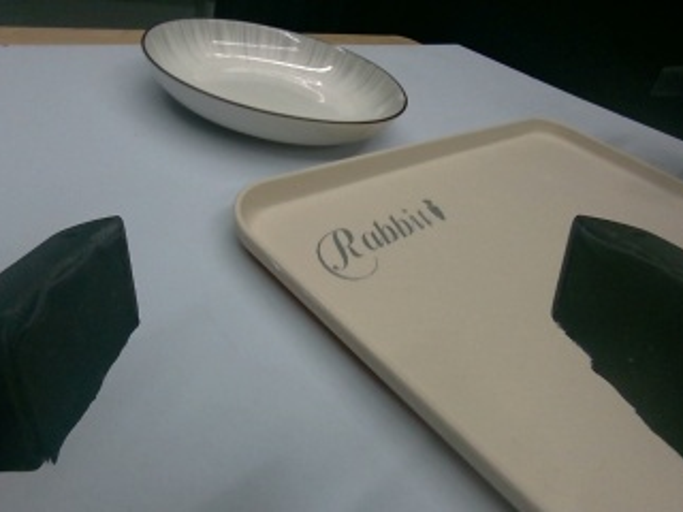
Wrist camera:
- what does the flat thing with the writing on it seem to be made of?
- plastic, by the look of it
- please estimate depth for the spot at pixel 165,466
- 12.3 cm
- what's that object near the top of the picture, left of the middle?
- a white bowl with a dark rim
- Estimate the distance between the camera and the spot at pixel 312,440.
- 14.0 cm
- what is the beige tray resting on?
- the beige tray is on a pale table surface.
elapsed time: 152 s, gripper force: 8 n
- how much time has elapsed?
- 152 seconds have elapsed.
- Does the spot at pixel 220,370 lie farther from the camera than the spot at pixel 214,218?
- no
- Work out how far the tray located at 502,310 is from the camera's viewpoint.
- 21.7 cm
